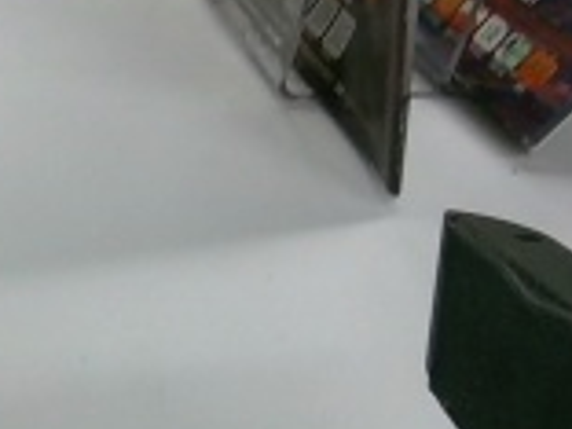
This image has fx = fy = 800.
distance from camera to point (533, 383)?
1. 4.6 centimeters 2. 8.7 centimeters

2

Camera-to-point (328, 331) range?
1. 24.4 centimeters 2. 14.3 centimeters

1

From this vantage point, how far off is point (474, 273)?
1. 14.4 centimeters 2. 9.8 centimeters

2

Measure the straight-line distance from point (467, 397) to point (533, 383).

1.4 centimeters

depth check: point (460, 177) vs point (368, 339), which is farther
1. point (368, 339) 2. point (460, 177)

2

